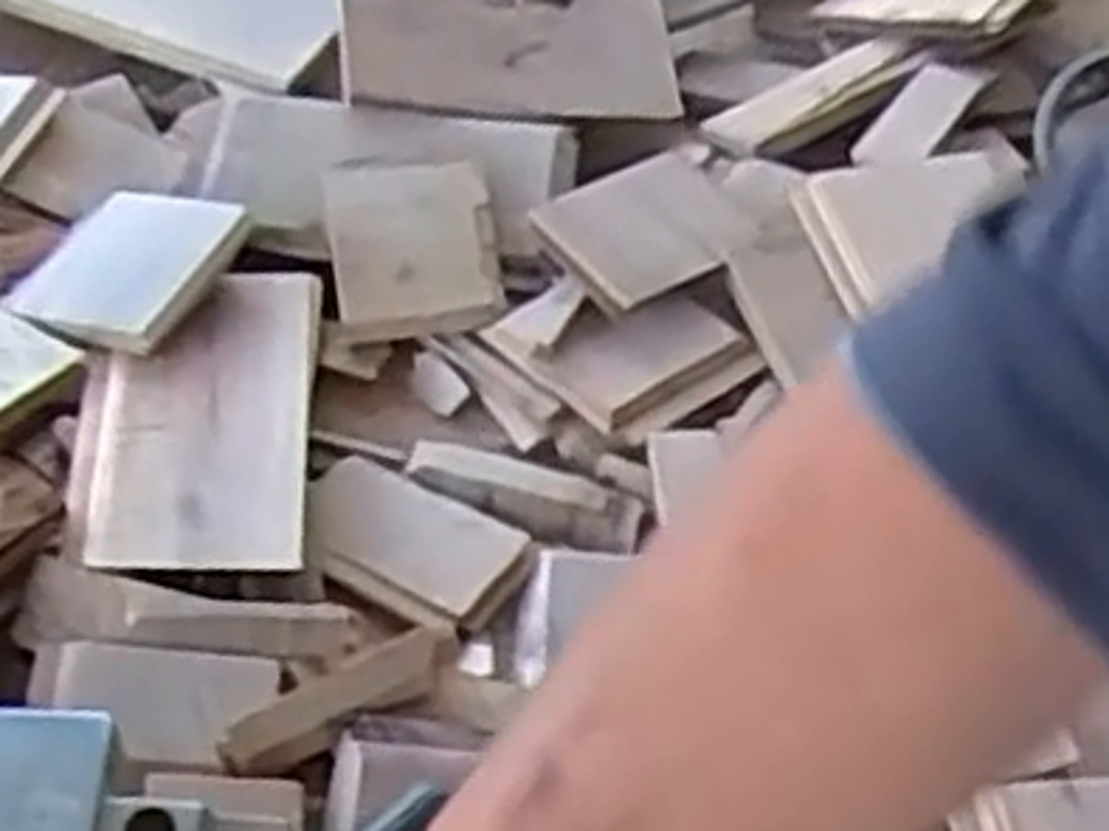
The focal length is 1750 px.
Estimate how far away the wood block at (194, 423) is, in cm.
73.7
